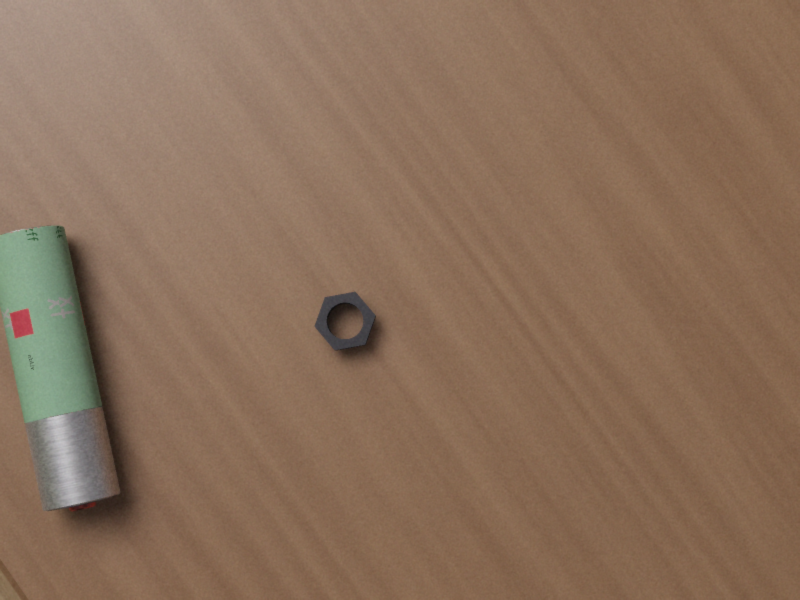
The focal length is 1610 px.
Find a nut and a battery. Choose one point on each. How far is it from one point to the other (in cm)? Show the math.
Nut: at (325, 314), depth ≈ 38.2 cm
Battery: at (54, 370), depth ≈ 37.1 cm
Gap in the image plane ≈ 6.3 cm
Depth gap = 38.2 - 37.1 = 1.1 cm
Total distance = √(gap in the image plane² + depth gap²) = √(6.3² + 1.1²) = 6.4 cm
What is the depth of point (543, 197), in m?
0.39
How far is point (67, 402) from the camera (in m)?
0.37
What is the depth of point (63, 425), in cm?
37.0
